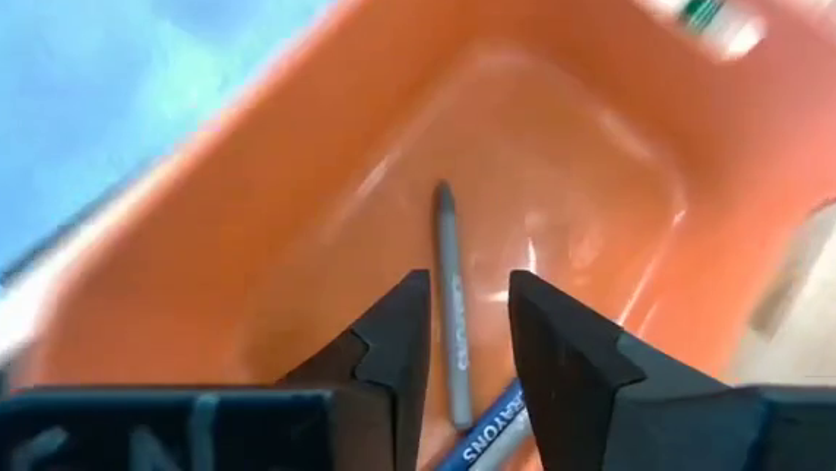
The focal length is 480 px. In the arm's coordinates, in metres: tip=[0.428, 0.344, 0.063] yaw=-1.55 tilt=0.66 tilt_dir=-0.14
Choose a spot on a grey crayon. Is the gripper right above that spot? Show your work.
Grey crayon: at (450, 296)
Going straight down, the gripper lands at: (441, 316)
Gap right in the image ≈ 0.003 m
Gap up in the image ≈ 0.007 m
Image right, in the arm's axes = (cos(yaw), sin(yaw)) = (cos(-1.55), sin(-1.55)) = (0.021, -1.000)
Image up, in the arm's axes = (-sin(yaw), cos(yaw)) = (1.000, 0.021)
Move = gap right * image right + gap up * image up = 0.003 * (0.021, -1.000) + 0.007 * (1.000, 0.021) = (0.007, -0.003) m
Target = tip + move = (0.428, 0.344) + (0.007, -0.003) = (0.435, 0.341) m
Length of the move = sqrt(0.007^2 + (-0.003)^2) = 0.008 m
Lined up (within 0.02 m)? 0.008 < 0.02, so yes
